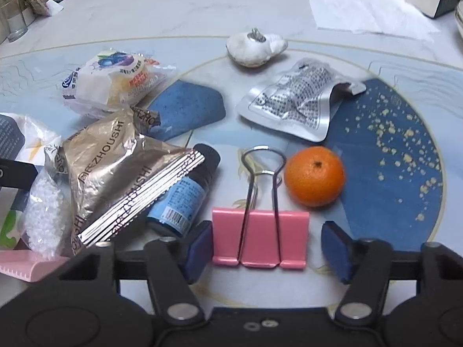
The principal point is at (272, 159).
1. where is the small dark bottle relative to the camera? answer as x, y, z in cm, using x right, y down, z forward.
(-4.8, 2.0, 16.0)
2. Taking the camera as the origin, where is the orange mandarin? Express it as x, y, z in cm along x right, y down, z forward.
(2.5, 1.0, 16.5)
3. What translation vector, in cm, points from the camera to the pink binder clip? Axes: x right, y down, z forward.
(-0.5, 4.2, 15.2)
